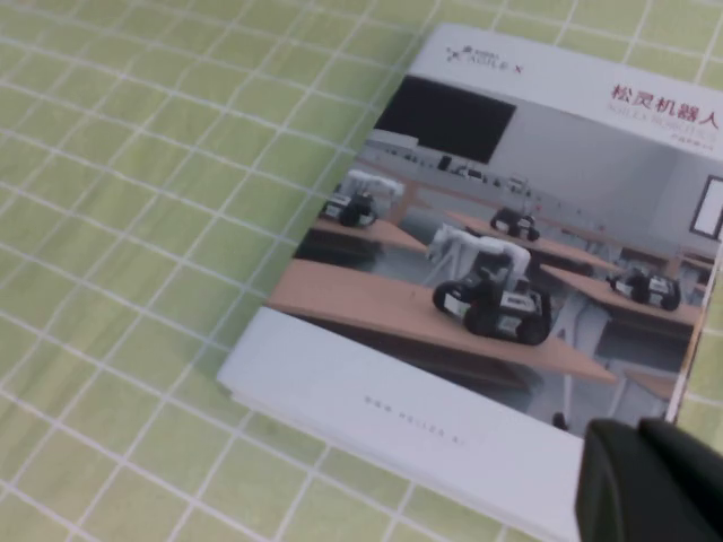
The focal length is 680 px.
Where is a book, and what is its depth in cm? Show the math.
Location: (495, 287)
Endpoints: (339, 182), (694, 346)
Span in the image = sqrt((694 - 339)**2 + (346 - 182)**2) = 391 px
Real span ~ 21.6 cm
Distance = focal length * real span / span in the image = 680 * 21.6 / 391 = 37.6 cm
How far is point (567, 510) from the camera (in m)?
0.319
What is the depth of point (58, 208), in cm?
47.2
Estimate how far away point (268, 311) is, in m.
0.379
